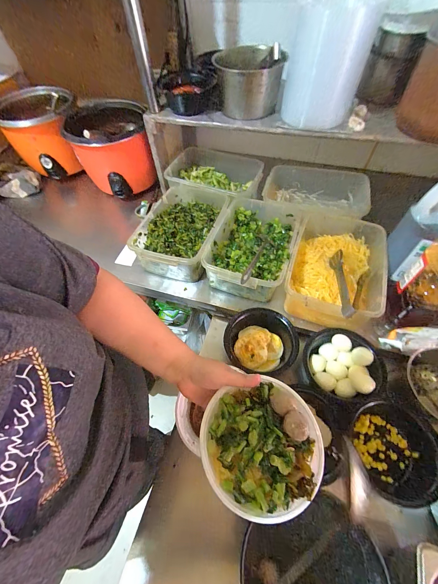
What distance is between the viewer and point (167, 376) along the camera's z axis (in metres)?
0.36

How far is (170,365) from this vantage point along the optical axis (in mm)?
358

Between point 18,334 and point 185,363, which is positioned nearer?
point 18,334

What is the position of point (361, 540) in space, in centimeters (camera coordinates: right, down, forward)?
(23.6, 41.4, 37.4)

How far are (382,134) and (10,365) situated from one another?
2.573 ft

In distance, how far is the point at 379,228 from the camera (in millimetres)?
599

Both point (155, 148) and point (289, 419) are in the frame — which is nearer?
point (289, 419)

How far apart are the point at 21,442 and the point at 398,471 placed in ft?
1.98

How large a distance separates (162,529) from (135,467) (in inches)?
13.84

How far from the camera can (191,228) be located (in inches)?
27.98

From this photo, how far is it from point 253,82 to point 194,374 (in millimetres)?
672

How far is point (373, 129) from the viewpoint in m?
0.58

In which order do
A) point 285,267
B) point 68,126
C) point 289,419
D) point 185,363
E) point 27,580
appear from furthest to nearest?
point 68,126, point 285,267, point 185,363, point 289,419, point 27,580

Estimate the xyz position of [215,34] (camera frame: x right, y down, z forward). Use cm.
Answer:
(-1.2, -77.6, 76.7)

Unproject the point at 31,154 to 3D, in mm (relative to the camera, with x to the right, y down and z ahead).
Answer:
(-677, -490, 883)

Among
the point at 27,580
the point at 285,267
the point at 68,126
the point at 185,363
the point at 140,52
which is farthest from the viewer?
the point at 68,126

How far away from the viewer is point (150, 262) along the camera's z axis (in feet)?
2.15

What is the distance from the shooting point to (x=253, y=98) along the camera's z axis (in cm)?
63.6

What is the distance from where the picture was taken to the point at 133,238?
2.140 feet

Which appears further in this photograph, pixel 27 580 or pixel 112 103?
pixel 112 103

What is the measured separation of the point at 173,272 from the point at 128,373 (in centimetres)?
32.0

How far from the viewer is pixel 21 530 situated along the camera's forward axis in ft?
0.54

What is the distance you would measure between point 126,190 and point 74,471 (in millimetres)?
853
